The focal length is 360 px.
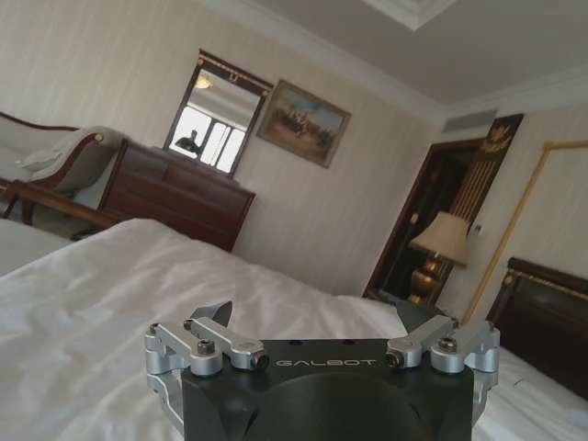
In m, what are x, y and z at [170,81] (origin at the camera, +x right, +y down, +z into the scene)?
(-1.142, -1.325, 3.290)

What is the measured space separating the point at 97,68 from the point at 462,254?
11.075ft

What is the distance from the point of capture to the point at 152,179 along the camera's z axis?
2.94 m

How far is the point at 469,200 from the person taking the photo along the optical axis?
2.88m

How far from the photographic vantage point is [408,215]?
3798 mm

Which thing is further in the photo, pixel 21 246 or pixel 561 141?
pixel 561 141

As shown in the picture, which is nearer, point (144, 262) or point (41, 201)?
point (144, 262)

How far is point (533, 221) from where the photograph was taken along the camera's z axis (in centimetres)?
226.0

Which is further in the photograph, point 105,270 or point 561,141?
point 561,141

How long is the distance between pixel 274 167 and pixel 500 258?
212.9 cm

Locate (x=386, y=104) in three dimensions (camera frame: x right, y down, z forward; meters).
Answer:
(0.930, -1.251, 3.702)

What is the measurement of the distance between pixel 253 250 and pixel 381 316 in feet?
7.28

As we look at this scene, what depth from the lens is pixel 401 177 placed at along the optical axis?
3.85 meters

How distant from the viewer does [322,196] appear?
12.214ft

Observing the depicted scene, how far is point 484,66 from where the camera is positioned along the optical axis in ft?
9.13

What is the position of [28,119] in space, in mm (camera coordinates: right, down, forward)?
(-2317, -927, 3122)

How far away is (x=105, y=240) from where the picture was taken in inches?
42.82

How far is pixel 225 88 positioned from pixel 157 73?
24.24 inches

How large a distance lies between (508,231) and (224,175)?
7.917ft

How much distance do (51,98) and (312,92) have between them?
2.34 metres

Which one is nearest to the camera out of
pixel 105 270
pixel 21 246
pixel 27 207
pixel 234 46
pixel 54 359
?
pixel 54 359

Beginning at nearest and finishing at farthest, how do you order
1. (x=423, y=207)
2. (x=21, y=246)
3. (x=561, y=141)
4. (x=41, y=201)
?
(x=21, y=246) < (x=41, y=201) < (x=561, y=141) < (x=423, y=207)

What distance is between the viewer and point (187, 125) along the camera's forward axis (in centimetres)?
334.9
